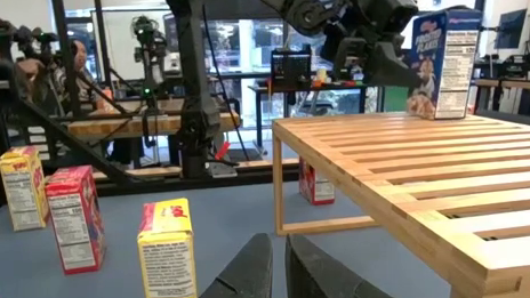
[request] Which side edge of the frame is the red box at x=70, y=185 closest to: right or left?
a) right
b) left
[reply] b)
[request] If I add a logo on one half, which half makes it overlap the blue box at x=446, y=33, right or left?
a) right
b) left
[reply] a)
